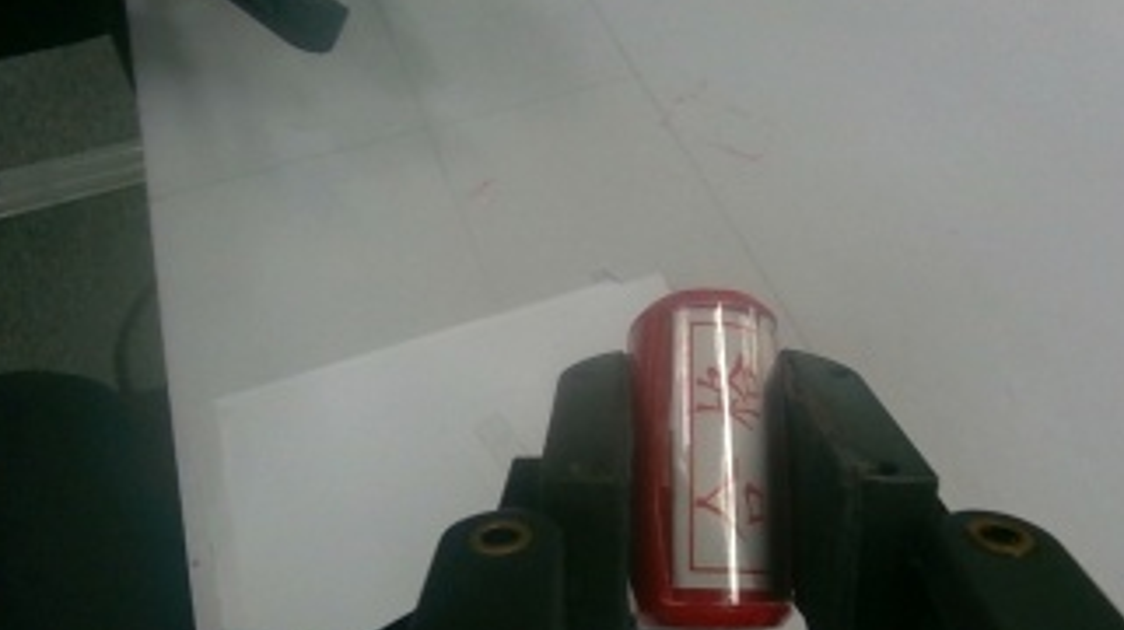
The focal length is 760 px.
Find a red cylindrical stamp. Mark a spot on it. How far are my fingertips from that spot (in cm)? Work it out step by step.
Where the fingertips would meet: pixel (696, 418), depth ~ 11.2 cm
Red cylindrical stamp: pixel (702, 344), depth ~ 9.3 cm
Ahead = object depth - fingertip depth = 9.3 - 11.2 = -1.9 cm
Right of the fingertips ~ -0.1 cm
Down from the fingertips ~ -1.0 cm
Straight-line distance = sqrt(ahead**2 + right**2 + down**2) = sqrt((-1.9)**2 + (-0.1)**2 + (-1.0)**2) = 2.1 cm
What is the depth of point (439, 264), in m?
0.269
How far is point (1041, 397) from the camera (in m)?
0.246
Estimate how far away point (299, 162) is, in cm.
29.3
